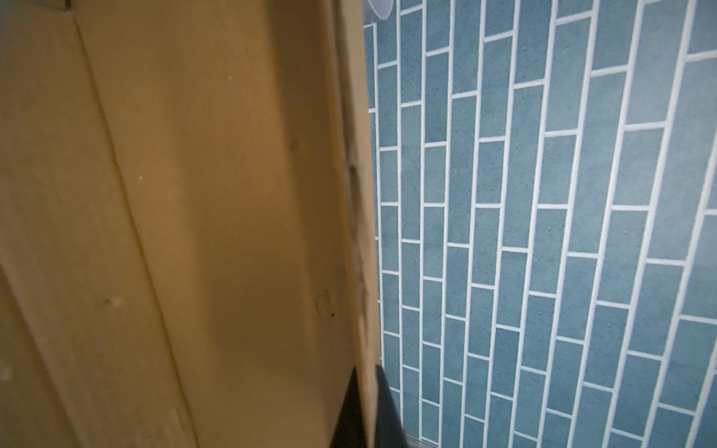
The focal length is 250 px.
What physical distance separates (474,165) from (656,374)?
36.7 centimetres

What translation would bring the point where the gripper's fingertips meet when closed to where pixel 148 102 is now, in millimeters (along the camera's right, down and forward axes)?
(-103, -110, 27)

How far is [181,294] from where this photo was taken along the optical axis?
14.9 centimetres

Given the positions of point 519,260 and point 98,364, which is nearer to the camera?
point 98,364

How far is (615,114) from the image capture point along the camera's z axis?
0.313 metres

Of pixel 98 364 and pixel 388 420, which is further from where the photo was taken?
pixel 98 364

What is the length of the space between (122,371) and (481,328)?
1.506 feet

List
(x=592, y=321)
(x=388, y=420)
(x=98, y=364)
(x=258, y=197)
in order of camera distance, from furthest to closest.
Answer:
(x=592, y=321), (x=98, y=364), (x=258, y=197), (x=388, y=420)

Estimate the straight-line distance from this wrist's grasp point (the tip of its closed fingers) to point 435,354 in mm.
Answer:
450

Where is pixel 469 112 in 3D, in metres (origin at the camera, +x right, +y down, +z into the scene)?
(0.158, -0.173, 0.384)

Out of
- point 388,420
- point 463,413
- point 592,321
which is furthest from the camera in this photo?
point 463,413

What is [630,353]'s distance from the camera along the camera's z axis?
355mm

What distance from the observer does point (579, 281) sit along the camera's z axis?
364 mm

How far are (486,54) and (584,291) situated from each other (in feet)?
1.140

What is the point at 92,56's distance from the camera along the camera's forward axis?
4.95 inches

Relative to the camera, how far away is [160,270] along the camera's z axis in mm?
150

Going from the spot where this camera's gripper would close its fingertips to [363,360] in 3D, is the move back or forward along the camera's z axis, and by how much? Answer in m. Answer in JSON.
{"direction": "back", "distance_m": 0.023}

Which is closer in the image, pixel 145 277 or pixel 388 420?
pixel 388 420

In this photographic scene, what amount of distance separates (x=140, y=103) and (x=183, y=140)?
30 millimetres

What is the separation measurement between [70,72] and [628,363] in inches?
24.44

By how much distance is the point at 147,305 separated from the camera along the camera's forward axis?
0.158 m

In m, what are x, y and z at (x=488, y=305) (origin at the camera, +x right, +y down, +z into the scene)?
(0.208, 0.112, 0.427)

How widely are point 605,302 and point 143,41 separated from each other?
0.529 m

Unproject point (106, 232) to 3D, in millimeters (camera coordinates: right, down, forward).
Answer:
(-146, -2, 143)

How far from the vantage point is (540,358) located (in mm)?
408

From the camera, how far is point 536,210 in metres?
0.370

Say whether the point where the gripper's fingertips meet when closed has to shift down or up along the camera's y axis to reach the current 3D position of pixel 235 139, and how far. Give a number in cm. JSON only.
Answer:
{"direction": "up", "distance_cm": 8.8}
